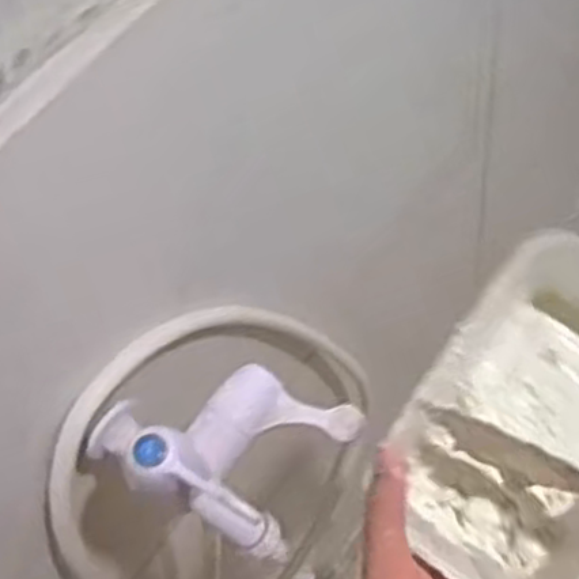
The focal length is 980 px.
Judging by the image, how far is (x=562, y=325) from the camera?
538mm

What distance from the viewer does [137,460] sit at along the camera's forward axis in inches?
20.45

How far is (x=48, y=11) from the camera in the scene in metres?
0.436

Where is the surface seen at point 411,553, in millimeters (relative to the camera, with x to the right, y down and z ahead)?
(59, 128, 472)

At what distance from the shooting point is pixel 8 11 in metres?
0.421

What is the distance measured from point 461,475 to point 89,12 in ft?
0.993

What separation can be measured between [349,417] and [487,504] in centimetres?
11.1

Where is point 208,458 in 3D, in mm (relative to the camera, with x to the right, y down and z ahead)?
(-47, 100, 585)

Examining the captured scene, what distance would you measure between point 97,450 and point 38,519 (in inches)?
3.00

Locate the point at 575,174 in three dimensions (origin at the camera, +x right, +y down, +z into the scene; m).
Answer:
(0.451, -0.181, 1.513)

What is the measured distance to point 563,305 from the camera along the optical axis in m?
0.542

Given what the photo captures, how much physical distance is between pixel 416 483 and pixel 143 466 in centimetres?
14.6

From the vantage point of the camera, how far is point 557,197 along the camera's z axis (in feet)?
4.833

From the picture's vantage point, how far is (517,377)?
54.2cm

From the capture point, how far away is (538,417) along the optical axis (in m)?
0.539

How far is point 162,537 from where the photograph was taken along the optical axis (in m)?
0.798
